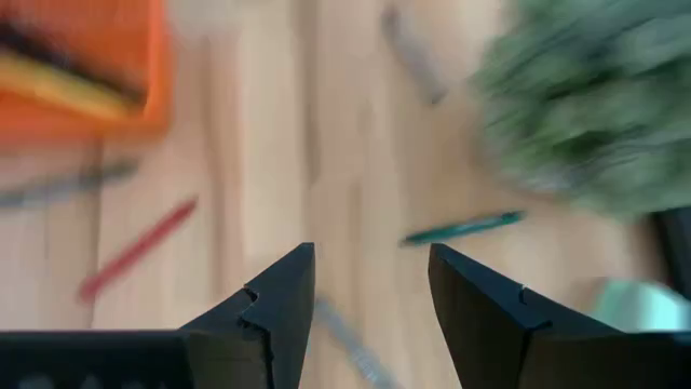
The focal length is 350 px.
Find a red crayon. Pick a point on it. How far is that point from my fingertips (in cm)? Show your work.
Where the fingertips would meet: pixel (376, 257), depth ≈ 10.9 cm
Red crayon: pixel (94, 284), depth ≈ 21.8 cm
Forward = object depth − fingertip depth = 21.8 − 10.9 = 10.9 cm
Right of the fingertips ≈ -16.7 cm
Down from the fingertips ≈ 3.7 cm
Distance = √(forward² + right² + down²) = √(10.9² + (-16.7)² + 3.7²) = 20.3 cm
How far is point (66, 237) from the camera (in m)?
0.23
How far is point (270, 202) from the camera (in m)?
0.24
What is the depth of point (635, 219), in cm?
25.8
